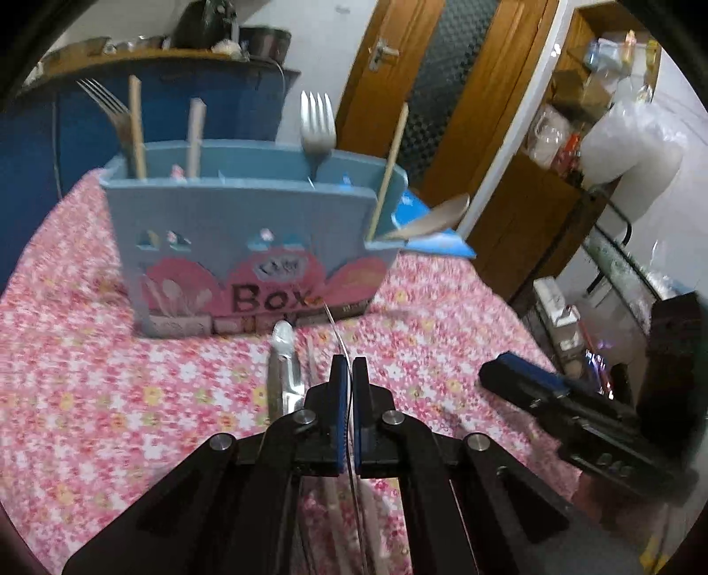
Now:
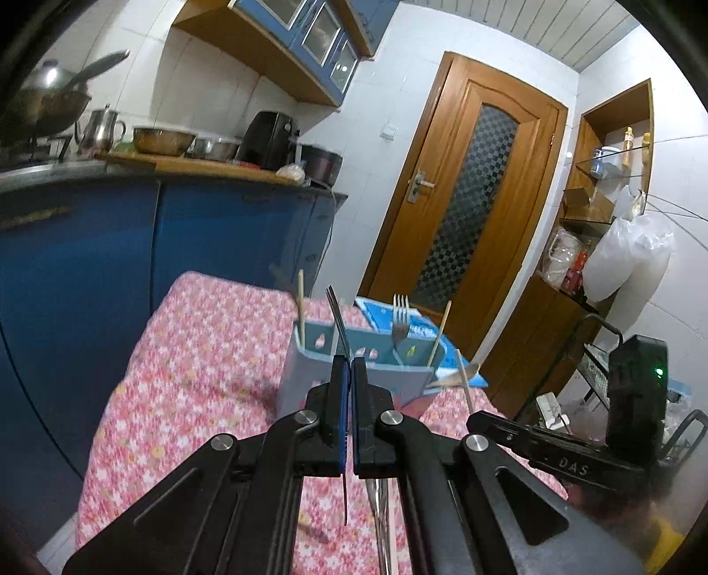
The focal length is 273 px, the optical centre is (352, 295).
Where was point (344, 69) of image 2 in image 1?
out of view
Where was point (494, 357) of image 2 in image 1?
[477, 235]
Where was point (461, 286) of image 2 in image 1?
[435, 159]
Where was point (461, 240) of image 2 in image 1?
[433, 111]
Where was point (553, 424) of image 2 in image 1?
[561, 318]
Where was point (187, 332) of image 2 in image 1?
[65, 233]
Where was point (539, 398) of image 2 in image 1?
[536, 283]
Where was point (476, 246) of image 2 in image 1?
[451, 118]
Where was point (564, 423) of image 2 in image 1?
[576, 318]
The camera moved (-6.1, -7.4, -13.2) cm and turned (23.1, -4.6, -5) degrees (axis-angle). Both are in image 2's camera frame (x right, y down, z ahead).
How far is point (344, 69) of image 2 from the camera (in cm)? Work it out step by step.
Match in image 1: out of view, so can't triangulate
Depth ≈ 117.3 cm
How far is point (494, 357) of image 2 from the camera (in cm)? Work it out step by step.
Match in image 1: (477, 235)
Lens distortion: too large to triangulate
Depth ≈ 141.5 cm
